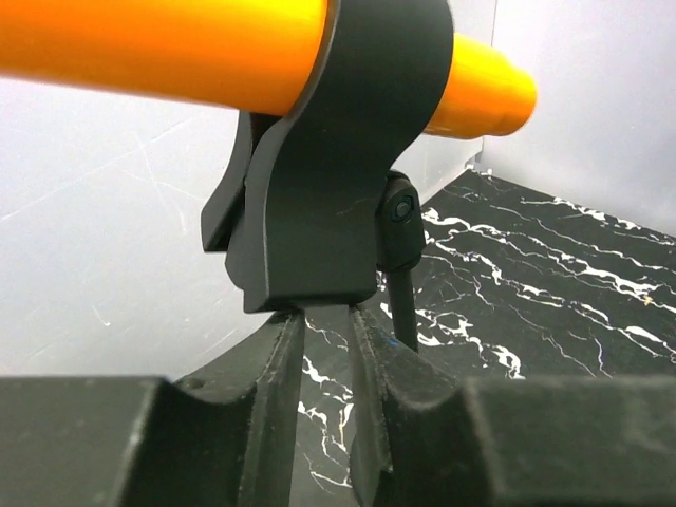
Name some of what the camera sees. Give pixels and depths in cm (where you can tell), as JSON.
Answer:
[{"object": "microphone", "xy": [158, 48]}, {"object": "clip", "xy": [338, 158], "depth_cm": 11.0}]

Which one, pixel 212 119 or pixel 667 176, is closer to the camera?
pixel 212 119

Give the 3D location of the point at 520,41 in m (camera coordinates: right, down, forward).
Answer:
(0.228, -0.258, 0.491)

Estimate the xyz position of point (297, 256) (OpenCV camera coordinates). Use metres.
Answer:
(-0.009, 0.000, 0.114)

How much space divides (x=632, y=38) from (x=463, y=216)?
24.5 cm

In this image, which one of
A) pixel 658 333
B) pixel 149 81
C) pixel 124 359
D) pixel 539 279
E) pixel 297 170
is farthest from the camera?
pixel 539 279

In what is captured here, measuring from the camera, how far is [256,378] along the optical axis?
0.077 metres

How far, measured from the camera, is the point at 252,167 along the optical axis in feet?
0.385

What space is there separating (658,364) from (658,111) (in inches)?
10.23

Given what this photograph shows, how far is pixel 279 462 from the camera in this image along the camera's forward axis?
10.1 centimetres

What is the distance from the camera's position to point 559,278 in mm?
439

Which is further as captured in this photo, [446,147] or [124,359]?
[446,147]

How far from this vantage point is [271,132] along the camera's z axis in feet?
0.351

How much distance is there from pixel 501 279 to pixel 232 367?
423mm

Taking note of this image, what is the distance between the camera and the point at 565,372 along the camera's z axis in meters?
0.365

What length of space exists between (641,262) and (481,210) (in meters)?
0.182

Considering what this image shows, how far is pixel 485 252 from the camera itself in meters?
0.484

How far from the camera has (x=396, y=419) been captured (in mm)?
62
